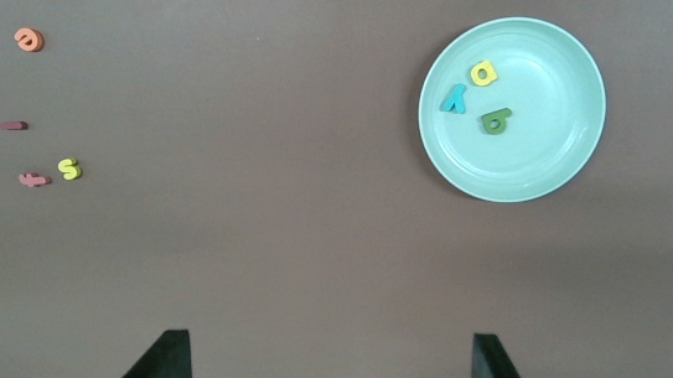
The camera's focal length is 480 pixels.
The plate located at <508, 136> — how much sideways and how much up or down to line up? [m] right by 0.174, then up by 0.052
Approach-axis distance from fingertips to the plate located at <508, 136>, please. [m] 0.385
